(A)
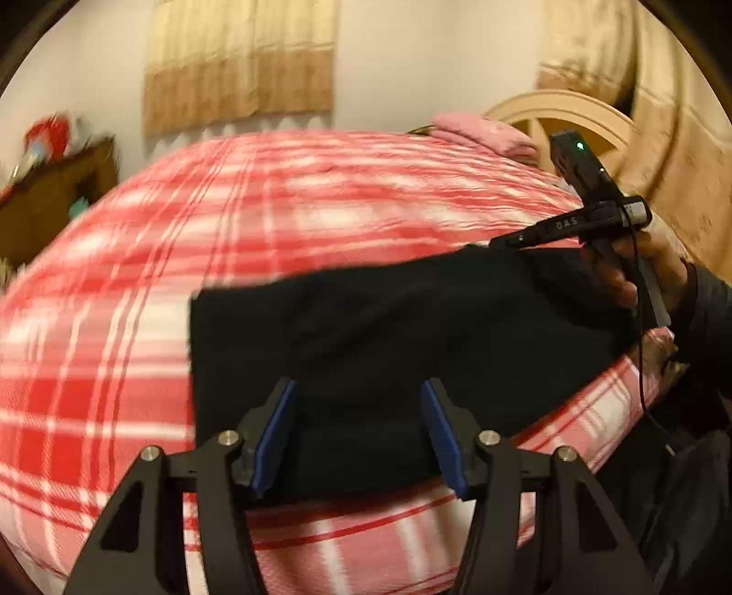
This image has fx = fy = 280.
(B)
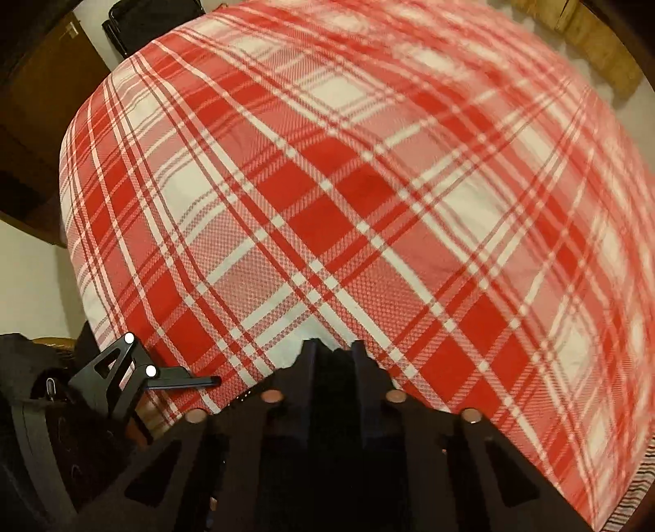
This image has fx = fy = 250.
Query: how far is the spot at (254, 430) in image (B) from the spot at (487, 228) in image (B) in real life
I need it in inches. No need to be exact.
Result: Between the spot at (487, 228) in image (B) and the spot at (254, 430) in image (B), the distance is 8 inches.
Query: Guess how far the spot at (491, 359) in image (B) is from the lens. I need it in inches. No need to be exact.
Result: The range from the camera to the spot at (491, 359) in image (B) is 6 inches.
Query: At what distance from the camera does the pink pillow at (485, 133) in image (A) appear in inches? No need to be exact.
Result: Judging by eye, the pink pillow at (485, 133) in image (A) is 44 inches from the camera.
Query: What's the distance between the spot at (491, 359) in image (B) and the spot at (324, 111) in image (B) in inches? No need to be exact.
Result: The 3D distance between the spot at (491, 359) in image (B) and the spot at (324, 111) in image (B) comes to 9 inches.
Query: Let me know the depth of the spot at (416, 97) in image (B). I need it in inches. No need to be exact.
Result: The spot at (416, 97) in image (B) lies at roughly 7 inches from the camera.
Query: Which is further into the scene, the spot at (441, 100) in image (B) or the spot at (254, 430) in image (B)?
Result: For the spot at (441, 100) in image (B) versus the spot at (254, 430) in image (B), the deeper object is the spot at (441, 100) in image (B).
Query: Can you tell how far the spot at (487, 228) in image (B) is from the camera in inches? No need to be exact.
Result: The range from the camera to the spot at (487, 228) in image (B) is 7 inches.
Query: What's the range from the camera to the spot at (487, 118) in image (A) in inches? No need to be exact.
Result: The z-distance from the camera to the spot at (487, 118) in image (A) is 47 inches.
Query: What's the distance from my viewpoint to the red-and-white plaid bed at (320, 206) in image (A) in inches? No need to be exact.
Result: Looking through the camera, the red-and-white plaid bed at (320, 206) in image (A) is about 14 inches away.
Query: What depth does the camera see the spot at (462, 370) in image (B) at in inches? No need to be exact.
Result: The depth of the spot at (462, 370) in image (B) is 6 inches.
